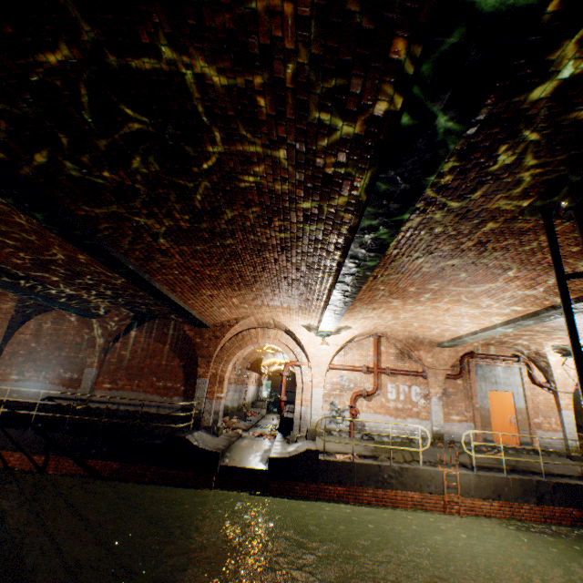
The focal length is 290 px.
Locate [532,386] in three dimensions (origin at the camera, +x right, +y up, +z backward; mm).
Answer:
(10442, -4125, -12633)

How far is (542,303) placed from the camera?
674 centimetres

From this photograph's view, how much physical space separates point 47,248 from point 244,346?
8213mm

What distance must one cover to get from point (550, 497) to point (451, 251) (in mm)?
9988

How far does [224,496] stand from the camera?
355 inches

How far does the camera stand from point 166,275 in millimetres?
7242

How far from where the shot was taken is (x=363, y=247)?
4.55 meters

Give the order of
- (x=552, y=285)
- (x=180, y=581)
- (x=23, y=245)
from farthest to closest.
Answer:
(x=180, y=581)
(x=23, y=245)
(x=552, y=285)

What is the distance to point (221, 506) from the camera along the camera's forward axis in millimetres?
9609

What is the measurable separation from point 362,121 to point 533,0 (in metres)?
1.27

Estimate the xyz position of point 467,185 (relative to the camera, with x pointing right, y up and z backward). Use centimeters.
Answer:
(210, 126, -347)

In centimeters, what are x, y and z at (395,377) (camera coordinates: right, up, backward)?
(458, -378, -1281)

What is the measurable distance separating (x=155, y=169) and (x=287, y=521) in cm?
1059

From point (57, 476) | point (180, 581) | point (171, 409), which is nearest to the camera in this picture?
point (180, 581)

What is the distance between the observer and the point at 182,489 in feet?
30.5

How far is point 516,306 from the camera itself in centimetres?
723

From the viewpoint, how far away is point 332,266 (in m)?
5.75

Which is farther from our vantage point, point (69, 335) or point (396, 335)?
point (69, 335)

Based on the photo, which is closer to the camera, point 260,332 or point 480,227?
point 480,227

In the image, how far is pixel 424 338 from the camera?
11.9m

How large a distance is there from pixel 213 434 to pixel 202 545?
142 inches

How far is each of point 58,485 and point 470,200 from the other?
1392cm

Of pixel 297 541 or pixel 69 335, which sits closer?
pixel 297 541
